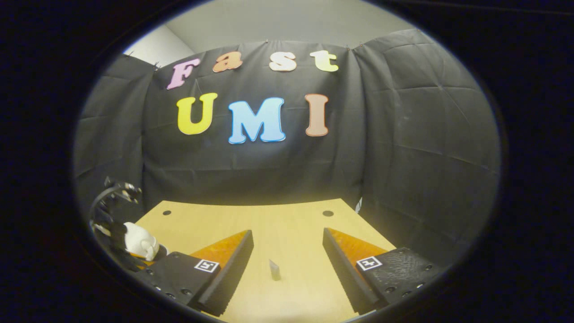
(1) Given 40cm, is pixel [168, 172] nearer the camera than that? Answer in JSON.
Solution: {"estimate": false}
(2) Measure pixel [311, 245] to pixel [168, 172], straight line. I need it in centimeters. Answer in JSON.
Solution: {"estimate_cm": 102.8}
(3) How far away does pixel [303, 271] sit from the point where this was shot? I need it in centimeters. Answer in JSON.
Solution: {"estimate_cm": 31.0}
